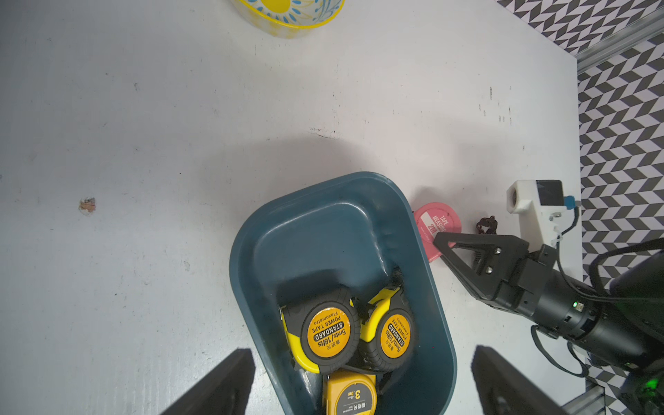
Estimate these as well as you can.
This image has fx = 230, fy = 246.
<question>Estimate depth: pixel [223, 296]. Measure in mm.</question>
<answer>216 millimeters.</answer>
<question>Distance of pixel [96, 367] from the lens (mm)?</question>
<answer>180 millimeters.</answer>
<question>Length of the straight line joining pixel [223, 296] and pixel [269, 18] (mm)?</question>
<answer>248 millimeters.</answer>
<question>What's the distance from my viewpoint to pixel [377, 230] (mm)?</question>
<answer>278 millimeters.</answer>
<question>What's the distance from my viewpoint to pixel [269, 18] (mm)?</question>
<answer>217 millimeters.</answer>
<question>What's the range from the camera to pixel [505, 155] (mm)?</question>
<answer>432 millimeters.</answer>
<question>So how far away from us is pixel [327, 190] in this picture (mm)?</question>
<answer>211 millimeters.</answer>
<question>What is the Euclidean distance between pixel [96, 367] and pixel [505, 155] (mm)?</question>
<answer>592 millimeters.</answer>
